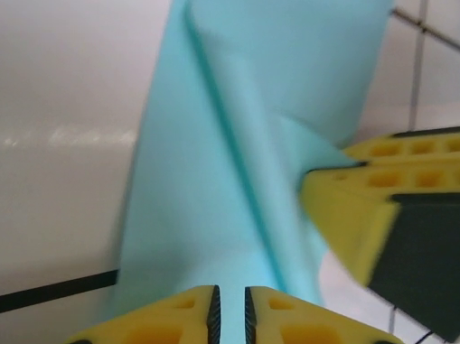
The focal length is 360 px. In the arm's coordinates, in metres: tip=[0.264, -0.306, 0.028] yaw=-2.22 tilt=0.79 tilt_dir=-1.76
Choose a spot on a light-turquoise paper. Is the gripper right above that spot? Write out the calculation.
Light-turquoise paper: pixel (272, 39)
Where the gripper would land: (188, 277)
Gap right in the picture: about 0.035 m
Gap up in the picture: about 0.075 m
Picture right, in the arm's axes = (cos(yaw), sin(yaw)) = (cos(-2.22), sin(-2.22)) = (-0.605, -0.797)
Picture up, in the arm's axes = (-sin(yaw), cos(yaw)) = (0.797, -0.605)
Move = gap right * picture right + gap up * picture up = 0.035 * (-0.605, -0.797) + 0.075 * (0.797, -0.605) = (0.039, -0.073) m
Goal = tip + move = (0.264, -0.306) + (0.039, -0.073) = (0.303, -0.379) m
Length of the move = sqrt(0.039^2 + (-0.073)^2) = 0.083 m
Lined up (within 0.02 m)? 0.083 >= 0.02, so no
